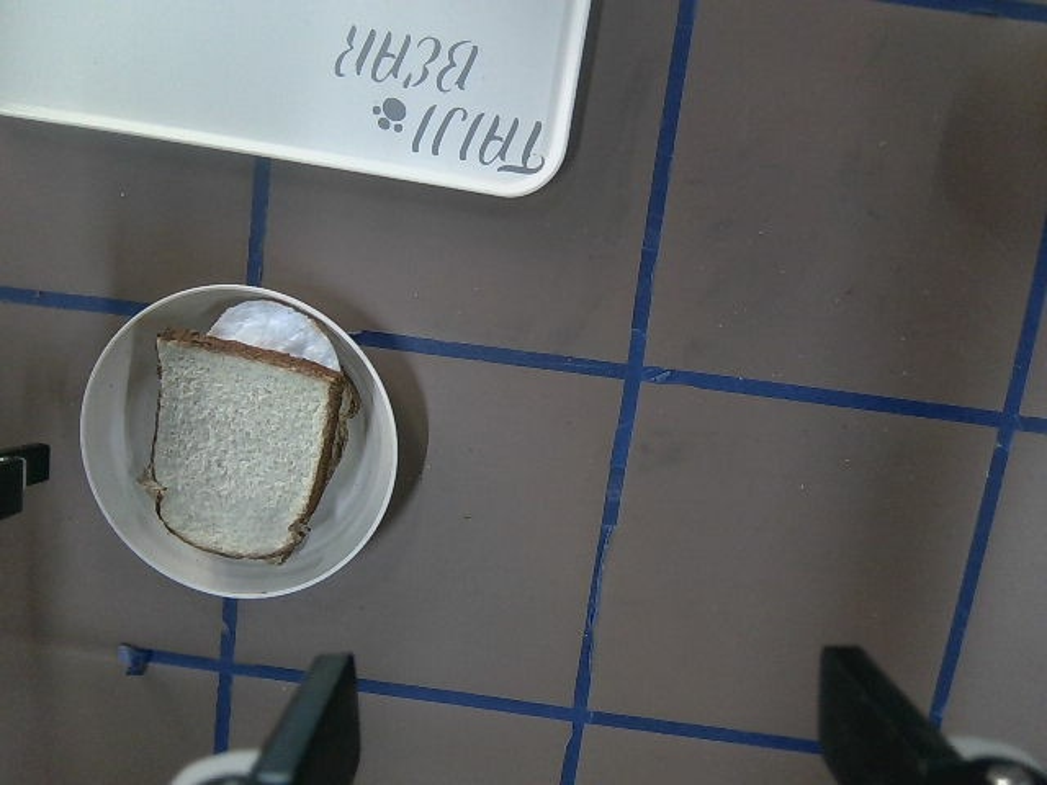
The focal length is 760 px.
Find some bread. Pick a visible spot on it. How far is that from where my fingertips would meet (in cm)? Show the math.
Where the fingertips would meet: at (582, 666), depth ≈ 16.0 cm
Bread: at (249, 437), depth ≈ 46.9 cm
Ahead = object depth - fingertip depth = 46.9 - 16.0 = 30.9 cm
Right of the fingertips ≈ -18.3 cm
Down from the fingertips ≈ -3.0 cm
Distance = √(ahead² + right² + down²) = √(30.9² + (-18.3)² + (-3.0)²) = 36.0 cm
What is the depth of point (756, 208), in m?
0.467
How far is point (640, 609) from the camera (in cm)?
50.8
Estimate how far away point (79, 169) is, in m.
0.478
